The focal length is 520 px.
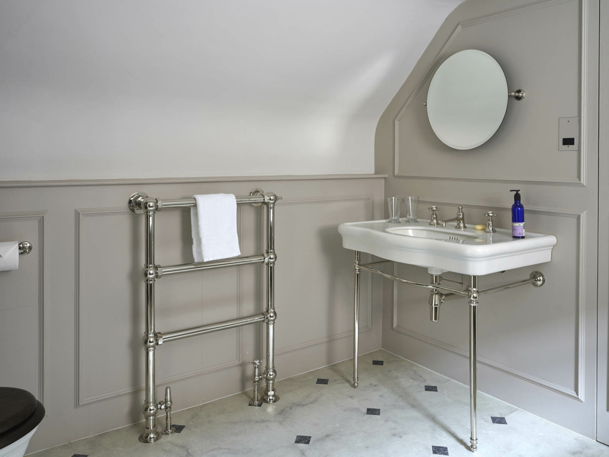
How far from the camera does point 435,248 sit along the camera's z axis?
199 cm

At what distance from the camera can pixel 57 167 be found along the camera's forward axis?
2.04 meters

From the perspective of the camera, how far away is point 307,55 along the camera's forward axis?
2.35 m

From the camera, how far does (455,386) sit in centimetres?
260

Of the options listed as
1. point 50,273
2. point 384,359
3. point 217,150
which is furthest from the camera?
point 384,359

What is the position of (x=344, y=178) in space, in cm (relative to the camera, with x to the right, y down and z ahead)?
(22, -28, 284)

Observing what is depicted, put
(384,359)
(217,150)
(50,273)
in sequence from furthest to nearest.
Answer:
1. (384,359)
2. (217,150)
3. (50,273)

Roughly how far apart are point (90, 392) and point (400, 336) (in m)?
1.69

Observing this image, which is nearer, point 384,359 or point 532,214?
point 532,214

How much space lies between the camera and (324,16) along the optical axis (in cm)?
220

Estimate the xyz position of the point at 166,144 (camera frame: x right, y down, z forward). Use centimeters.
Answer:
(-61, -37, 229)

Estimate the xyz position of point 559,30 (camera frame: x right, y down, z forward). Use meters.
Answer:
(1.04, -0.81, 2.10)

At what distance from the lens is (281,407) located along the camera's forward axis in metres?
2.39

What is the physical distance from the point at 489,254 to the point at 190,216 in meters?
1.29

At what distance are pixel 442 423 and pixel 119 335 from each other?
1441 mm

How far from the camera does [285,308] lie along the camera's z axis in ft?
8.92

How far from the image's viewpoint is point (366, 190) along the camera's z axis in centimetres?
297

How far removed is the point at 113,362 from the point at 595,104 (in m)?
2.22

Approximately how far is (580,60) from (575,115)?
21 cm

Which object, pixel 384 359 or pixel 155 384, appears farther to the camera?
pixel 384 359

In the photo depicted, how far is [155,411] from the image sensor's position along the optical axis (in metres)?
2.13

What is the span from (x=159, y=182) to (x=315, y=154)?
3.06ft

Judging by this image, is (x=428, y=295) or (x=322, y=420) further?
(x=428, y=295)
